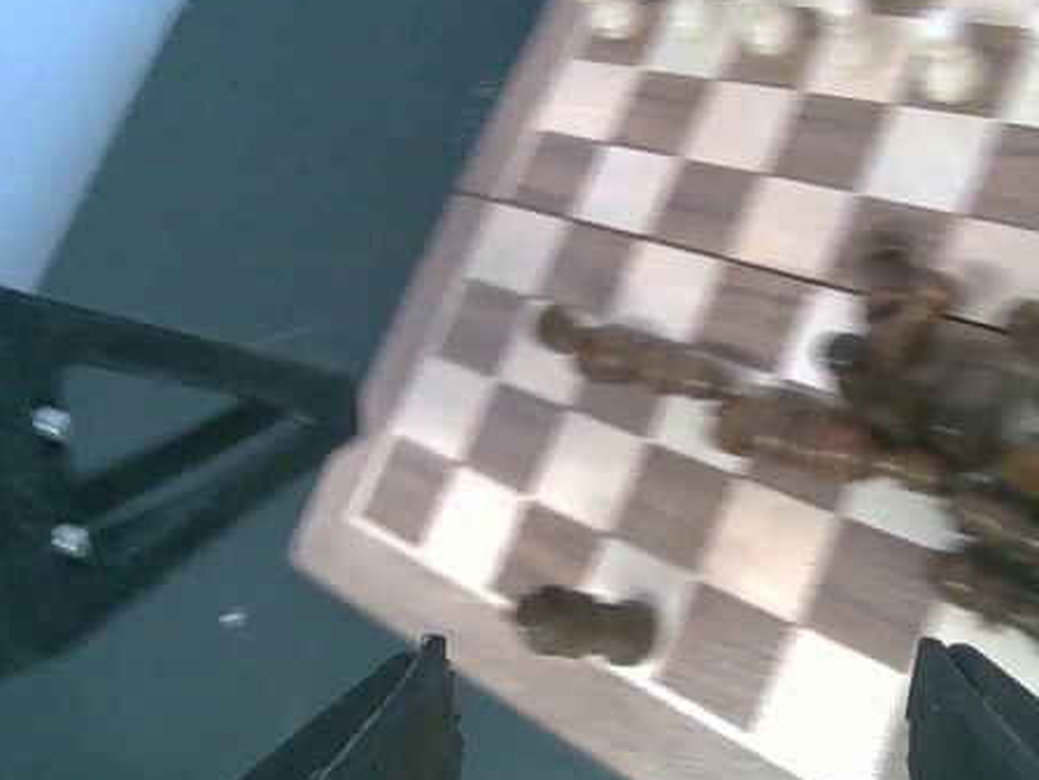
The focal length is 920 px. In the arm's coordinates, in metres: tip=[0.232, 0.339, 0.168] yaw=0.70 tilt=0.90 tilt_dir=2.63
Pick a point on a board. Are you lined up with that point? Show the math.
Board: at (683, 192)
Spot straight below the gripper: (919, 718)
Gap right in the picture ≈ -0.057 m
Gap up in the picture ≈ 0.155 m
Picture right, in the arm's axes = (cos(yaw), sin(yaw)) = (cos(0.70), sin(0.70)) = (0.765, 0.644)
Picture up, in the arm's axes = (-sin(yaw), cos(yaw)) = (-0.644, 0.765)
Move = gap right * picture right + gap up * picture up = -0.057 * (0.765, 0.644) + 0.155 * (-0.644, 0.765) = (-0.143, 0.082) m
New position = tip + move = (0.232, 0.339) + (-0.143, 0.082) = (0.089, 0.421) m
Distance to move = sqrt((-0.143)^2 + 0.082^2) = 0.165 m
Lined up (within 0.02 m)? 0.165 >= 0.02, so no
